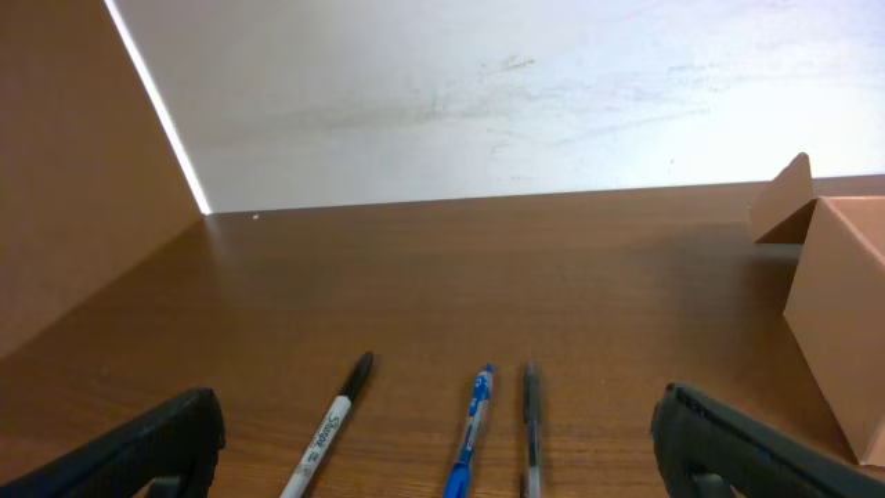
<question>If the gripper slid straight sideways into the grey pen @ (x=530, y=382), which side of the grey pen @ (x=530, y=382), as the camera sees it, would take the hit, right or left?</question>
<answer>left</answer>
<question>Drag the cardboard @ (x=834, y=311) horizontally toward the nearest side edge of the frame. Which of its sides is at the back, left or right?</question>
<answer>left</answer>
